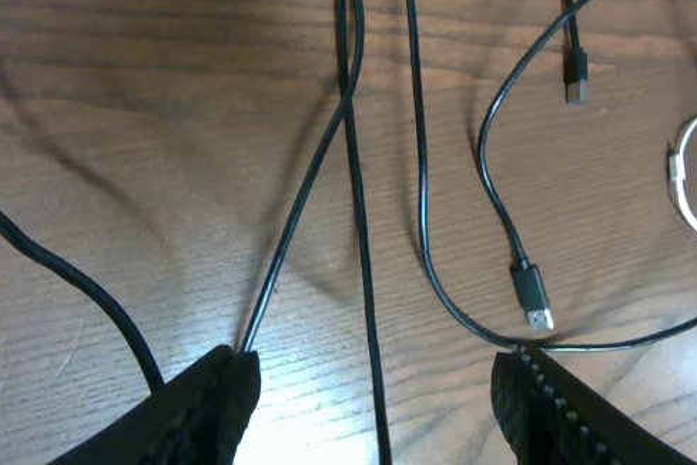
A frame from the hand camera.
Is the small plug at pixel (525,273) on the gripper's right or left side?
Right!
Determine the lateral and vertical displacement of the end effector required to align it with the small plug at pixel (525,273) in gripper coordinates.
Go 3.5 in right and 3.3 in down.
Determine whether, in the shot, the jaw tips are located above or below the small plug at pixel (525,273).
The jaw tips appear below the small plug at pixel (525,273) in the shot.
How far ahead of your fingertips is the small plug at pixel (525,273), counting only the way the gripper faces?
The small plug at pixel (525,273): 6.4 in.
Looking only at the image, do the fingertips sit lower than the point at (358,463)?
No.
